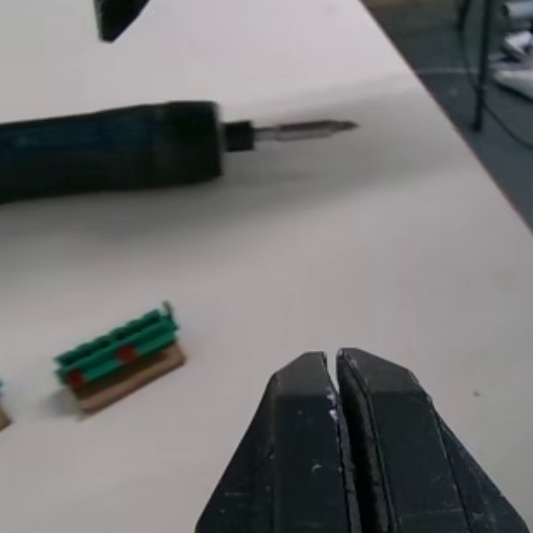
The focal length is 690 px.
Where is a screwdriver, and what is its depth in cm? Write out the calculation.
Position in the image: (153, 146)
Opposite edges: (103, 111), (111, 189)
Size in pixels = √((111 − 103)² + (189 − 111)²) = 78 px
Real size ≈ 3.6 cm
Depth = focal length × real size ÷ size in pixels = 690 × 3.6 ÷ 78 = 31.8 cm
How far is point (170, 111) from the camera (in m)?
0.32
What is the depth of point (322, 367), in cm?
8.8
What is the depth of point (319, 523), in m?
0.06
